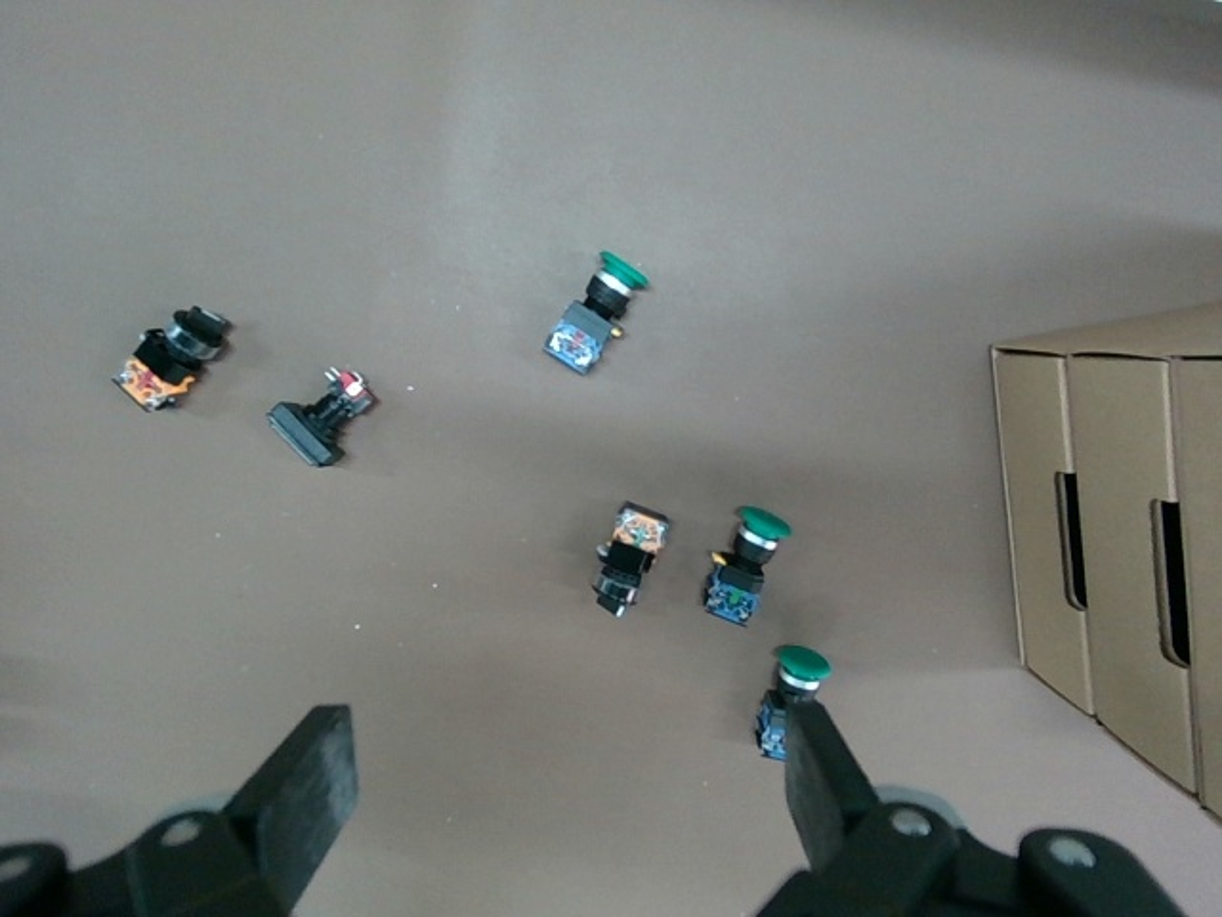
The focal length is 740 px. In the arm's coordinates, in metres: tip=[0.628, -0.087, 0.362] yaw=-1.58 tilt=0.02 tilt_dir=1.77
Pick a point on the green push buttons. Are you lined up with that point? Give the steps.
Green push buttons: at (762, 566)
Going straight down, the gripper lands at: (606, 482)
Error right in the image ≈ 0.114 m
Error up in the image ≈ -0.063 m
Image right, in the arm's axes = (cos(yaw), sin(yaw)) = (cos(-1.58), sin(-1.58)) = (-0.009, -1.000)
Image up, in the arm's axes = (-sin(yaw), cos(yaw)) = (1.000, -0.009)
Move = error right × image right + error up × image up = 0.114 × (-0.009, -1.000) + (-0.063) × (1.000, -0.009) = (-0.064, -0.113) m
New position = tip + move = (0.628, -0.087) + (-0.064, -0.113) = (0.564, -0.200) m
Distance to move = √((-0.064)² + (-0.113)²) = 0.130 m
Lined up (within 0.02 m)? 0.130 ≥ 0.02, so no
